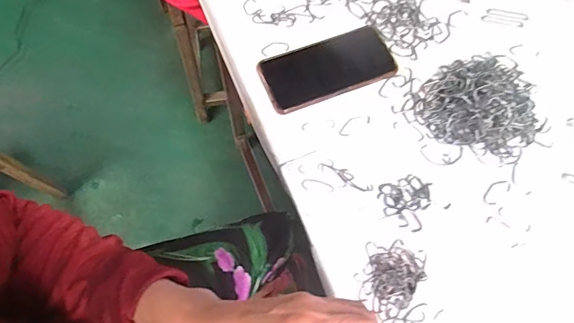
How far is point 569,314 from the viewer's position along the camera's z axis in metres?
0.448

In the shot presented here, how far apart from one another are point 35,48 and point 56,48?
7.8cm

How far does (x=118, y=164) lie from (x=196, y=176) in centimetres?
25.4

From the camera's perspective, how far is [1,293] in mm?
344

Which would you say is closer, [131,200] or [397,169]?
[397,169]

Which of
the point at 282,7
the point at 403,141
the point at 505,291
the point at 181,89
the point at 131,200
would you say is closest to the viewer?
the point at 505,291

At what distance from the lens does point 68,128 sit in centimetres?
135.2

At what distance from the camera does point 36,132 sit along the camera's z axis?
1.330 metres

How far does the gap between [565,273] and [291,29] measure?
437mm

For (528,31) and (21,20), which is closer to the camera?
(528,31)

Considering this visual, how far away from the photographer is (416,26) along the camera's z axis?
56.7cm

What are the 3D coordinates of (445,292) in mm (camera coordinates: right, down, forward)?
(170, 140, 447)

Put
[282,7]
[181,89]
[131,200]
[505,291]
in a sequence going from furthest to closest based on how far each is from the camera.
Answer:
[181,89], [131,200], [282,7], [505,291]

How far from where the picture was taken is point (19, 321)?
34.6 cm

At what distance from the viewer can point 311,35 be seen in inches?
21.69

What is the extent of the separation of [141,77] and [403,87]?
111.6 centimetres

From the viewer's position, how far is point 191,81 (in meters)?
1.269

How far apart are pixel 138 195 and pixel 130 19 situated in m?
0.660

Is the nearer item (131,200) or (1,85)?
(131,200)

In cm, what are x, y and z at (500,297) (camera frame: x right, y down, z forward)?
(23.0, 14.6, 44.9)

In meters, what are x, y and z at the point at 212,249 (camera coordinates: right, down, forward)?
(-0.107, 0.126, 0.597)

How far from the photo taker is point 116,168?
4.348 feet

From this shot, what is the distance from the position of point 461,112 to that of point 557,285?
0.714ft
